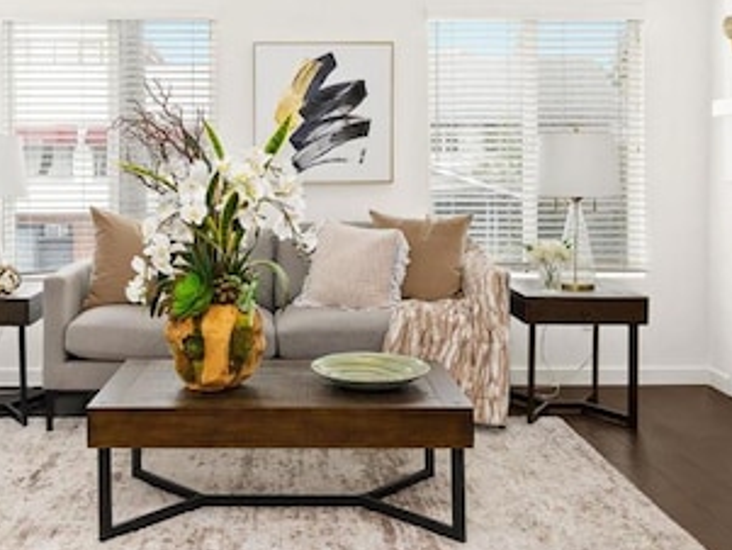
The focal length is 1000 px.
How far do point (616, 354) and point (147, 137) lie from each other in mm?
2829

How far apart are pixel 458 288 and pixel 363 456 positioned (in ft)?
3.69

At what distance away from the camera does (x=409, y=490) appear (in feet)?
12.3

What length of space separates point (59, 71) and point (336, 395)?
302 centimetres

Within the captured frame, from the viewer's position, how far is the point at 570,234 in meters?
5.14

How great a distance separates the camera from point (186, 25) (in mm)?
5402

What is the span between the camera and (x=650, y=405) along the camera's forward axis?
532 cm

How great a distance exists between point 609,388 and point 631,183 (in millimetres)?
1127

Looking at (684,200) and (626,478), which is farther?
(684,200)

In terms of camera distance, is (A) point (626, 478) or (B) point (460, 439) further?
(A) point (626, 478)

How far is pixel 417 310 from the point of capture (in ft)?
15.2

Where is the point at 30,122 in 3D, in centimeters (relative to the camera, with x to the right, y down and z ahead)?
(-187, -84, 538)

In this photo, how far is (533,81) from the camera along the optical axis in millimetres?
5631

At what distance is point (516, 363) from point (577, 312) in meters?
0.94

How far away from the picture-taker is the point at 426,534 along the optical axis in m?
3.33

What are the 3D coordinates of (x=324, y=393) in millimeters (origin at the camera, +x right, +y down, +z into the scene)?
(-140, 380, 3314)

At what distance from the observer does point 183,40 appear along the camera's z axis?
5.40 metres

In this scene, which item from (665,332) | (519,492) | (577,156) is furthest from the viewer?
(665,332)

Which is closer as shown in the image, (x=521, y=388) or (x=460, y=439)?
(x=460, y=439)

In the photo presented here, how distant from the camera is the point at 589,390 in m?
5.64

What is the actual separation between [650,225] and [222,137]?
241 cm

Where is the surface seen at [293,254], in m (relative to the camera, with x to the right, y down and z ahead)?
(-0.38, -0.11, 5.16)

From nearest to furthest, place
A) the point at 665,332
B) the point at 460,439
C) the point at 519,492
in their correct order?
the point at 460,439 < the point at 519,492 < the point at 665,332
